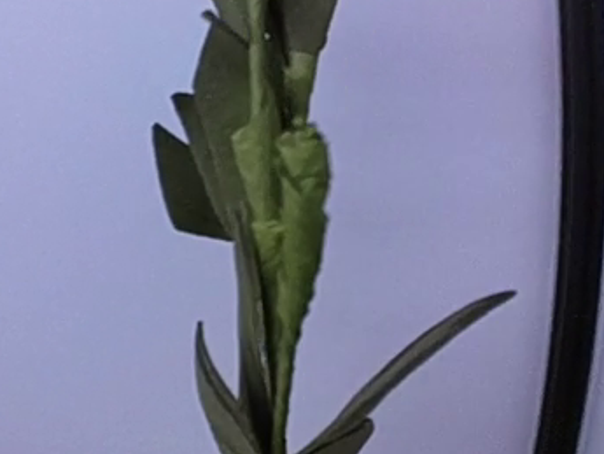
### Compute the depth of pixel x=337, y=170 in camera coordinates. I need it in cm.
about 43.8 centimeters

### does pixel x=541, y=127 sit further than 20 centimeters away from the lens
yep

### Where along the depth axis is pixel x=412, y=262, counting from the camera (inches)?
about 17.7 inches

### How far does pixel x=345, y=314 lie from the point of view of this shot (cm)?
about 46.2 centimeters

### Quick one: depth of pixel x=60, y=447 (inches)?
about 20.1 inches

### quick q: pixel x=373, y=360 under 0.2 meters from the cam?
nope

